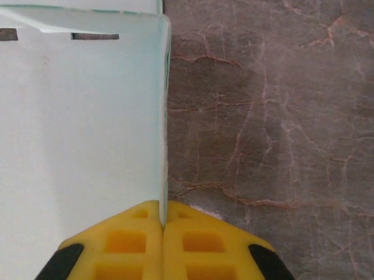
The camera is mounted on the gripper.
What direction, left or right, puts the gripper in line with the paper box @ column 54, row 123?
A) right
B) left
B

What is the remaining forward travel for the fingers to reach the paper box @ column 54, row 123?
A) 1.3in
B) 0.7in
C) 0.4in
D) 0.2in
A

